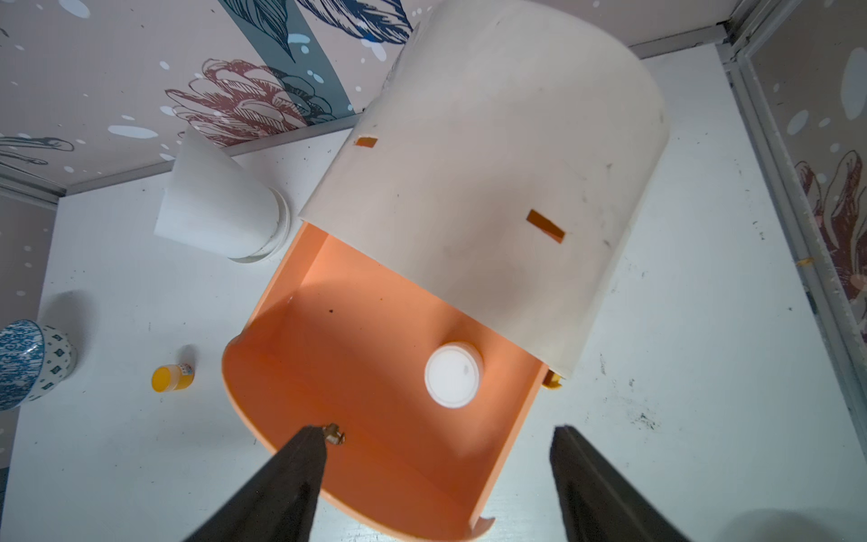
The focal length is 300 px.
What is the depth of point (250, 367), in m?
0.200
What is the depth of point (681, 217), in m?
0.368
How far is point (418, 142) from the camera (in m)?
0.165
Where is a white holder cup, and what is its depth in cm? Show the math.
Position in the image: (224, 213)
Opposite edges: (170, 180), (289, 221)
Size in pixels = sqrt((289 - 170)^2 + (221 - 180)^2) = 126 px
Real size: about 16.2 cm
Distance from the camera = focal length * real size / size in pixels = 300 * 16.2 / 126 = 38.6 cm
